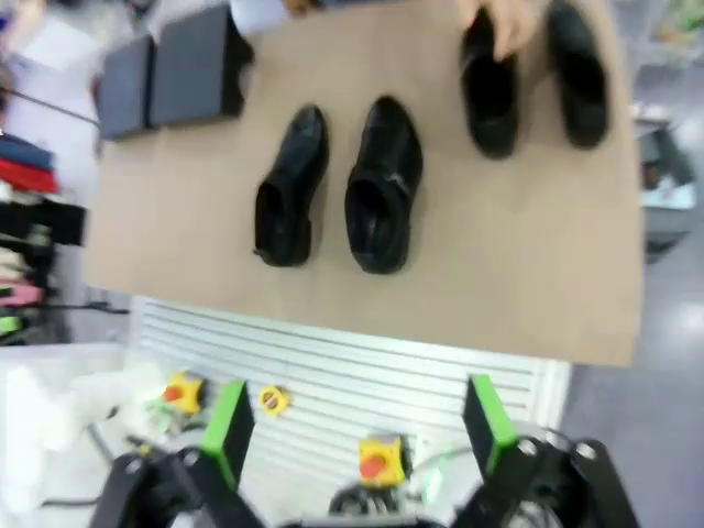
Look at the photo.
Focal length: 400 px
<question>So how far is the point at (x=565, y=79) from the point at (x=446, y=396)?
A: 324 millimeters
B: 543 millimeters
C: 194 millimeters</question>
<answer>B: 543 millimeters</answer>
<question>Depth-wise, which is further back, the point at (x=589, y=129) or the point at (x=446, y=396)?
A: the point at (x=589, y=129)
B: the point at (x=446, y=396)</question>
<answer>B: the point at (x=446, y=396)</answer>
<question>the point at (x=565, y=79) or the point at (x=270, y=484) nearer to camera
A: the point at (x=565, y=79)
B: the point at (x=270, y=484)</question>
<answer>A: the point at (x=565, y=79)</answer>
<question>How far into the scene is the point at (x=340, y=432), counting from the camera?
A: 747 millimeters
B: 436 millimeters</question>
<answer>A: 747 millimeters</answer>
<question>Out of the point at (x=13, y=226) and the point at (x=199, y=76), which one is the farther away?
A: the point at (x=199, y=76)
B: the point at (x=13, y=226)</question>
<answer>B: the point at (x=13, y=226)</answer>
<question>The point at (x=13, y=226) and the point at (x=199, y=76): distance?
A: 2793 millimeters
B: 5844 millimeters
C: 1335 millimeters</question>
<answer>C: 1335 millimeters</answer>
